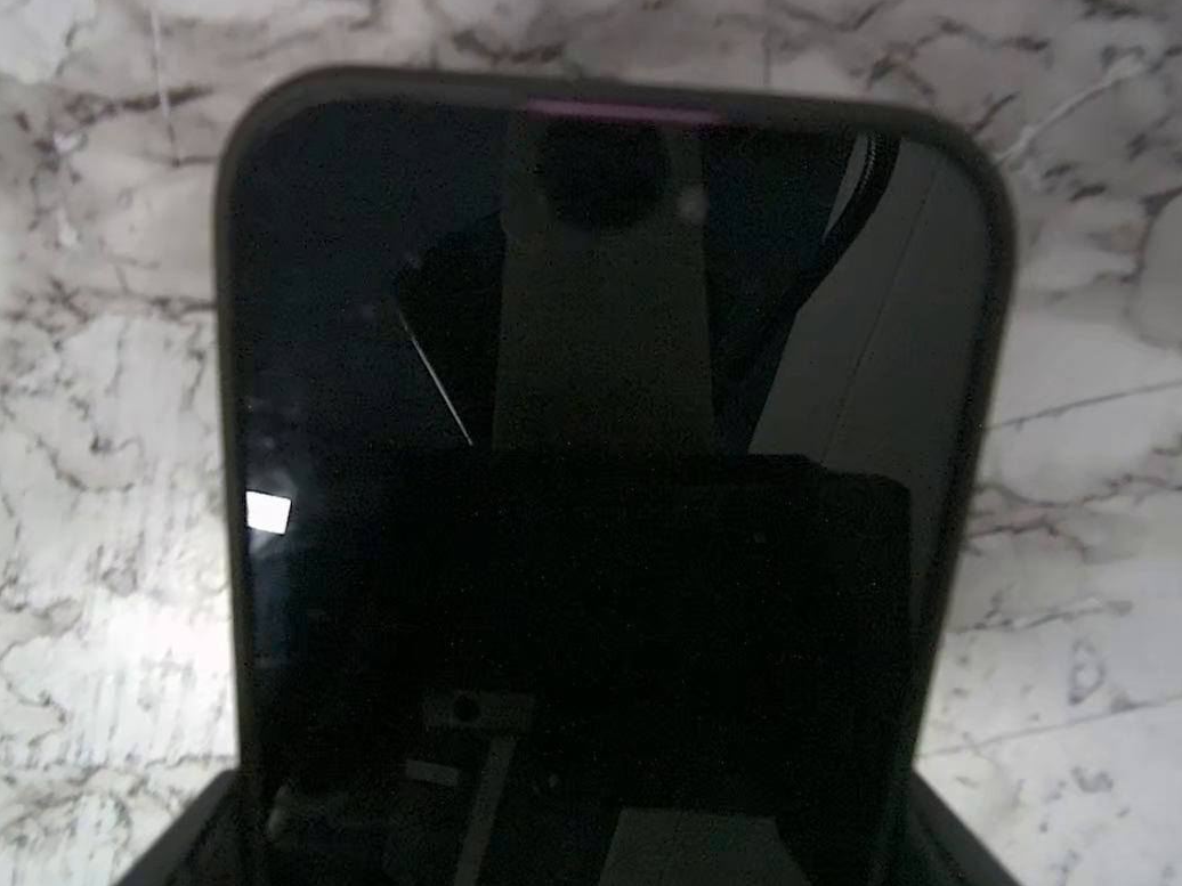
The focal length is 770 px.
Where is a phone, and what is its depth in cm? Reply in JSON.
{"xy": [618, 550], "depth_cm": 8.2}
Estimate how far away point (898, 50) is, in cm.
10.9
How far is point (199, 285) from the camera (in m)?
0.115
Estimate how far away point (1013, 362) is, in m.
0.117
